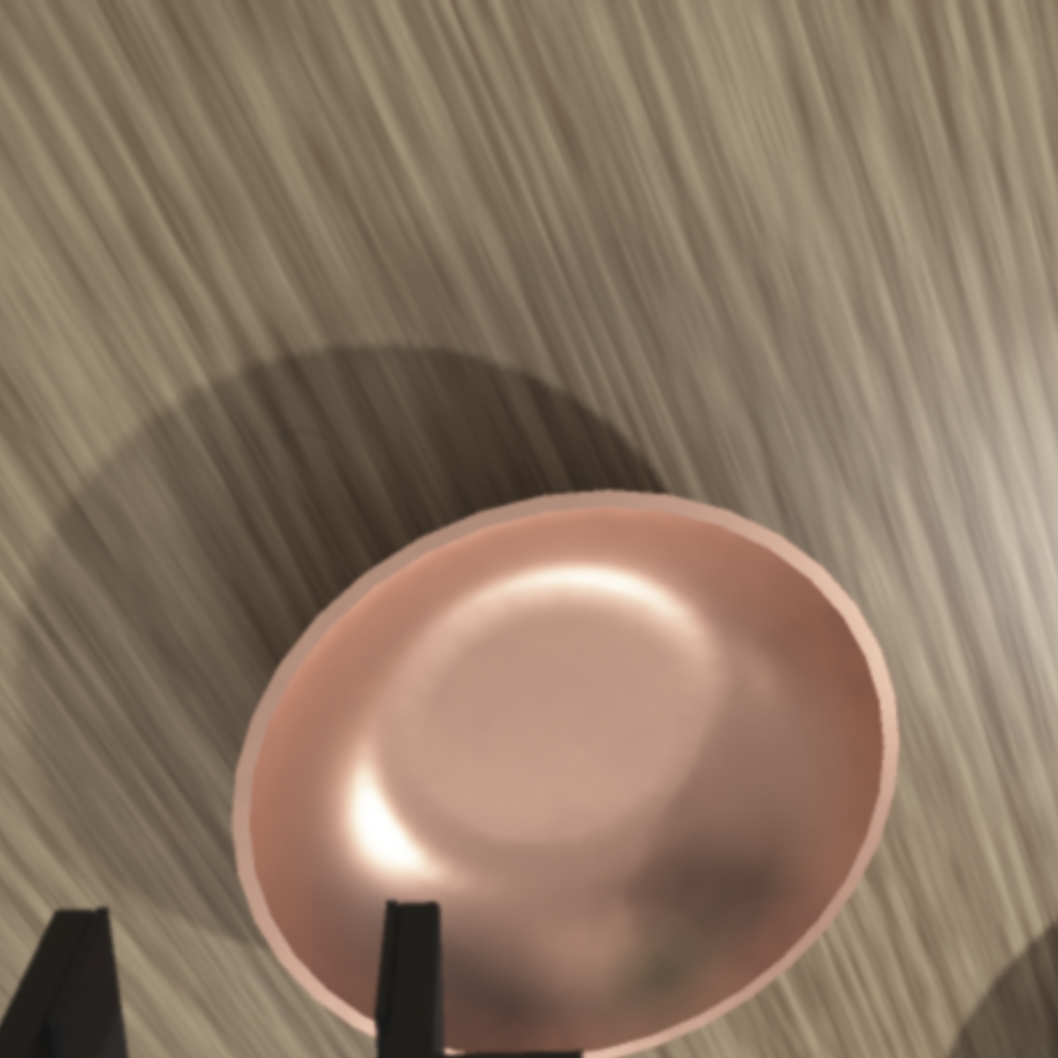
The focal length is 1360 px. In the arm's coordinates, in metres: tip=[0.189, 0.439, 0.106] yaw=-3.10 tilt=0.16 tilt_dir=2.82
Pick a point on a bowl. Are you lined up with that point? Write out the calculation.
Bowl: pixel (571, 770)
Spot straight below the gripper: (253, 487)
Error right in the picture: about 0.060 m
Error up in the picture: about -0.066 m
Picture right, in the arm's axes = (cos(yaw), sin(yaw)) = (cos(-3.10), sin(-3.10)) = (-0.999, -0.042)
Picture up, in the arm's axes = (-sin(yaw), cos(yaw)) = (0.042, -0.999)
Move = error right * picture right + error up * picture up = 0.060 * (-0.999, -0.042) + (-0.066) * (0.042, -0.999) = (-0.063, 0.063) m
Goal = tip + move = (0.189, 0.439) + (-0.063, 0.063) = (0.126, 0.502) m
Distance to move = sqrt((-0.063)^2 + 0.063^2) = 0.089 m
Lined up (within 0.02 m)? 0.089 >= 0.02, so no
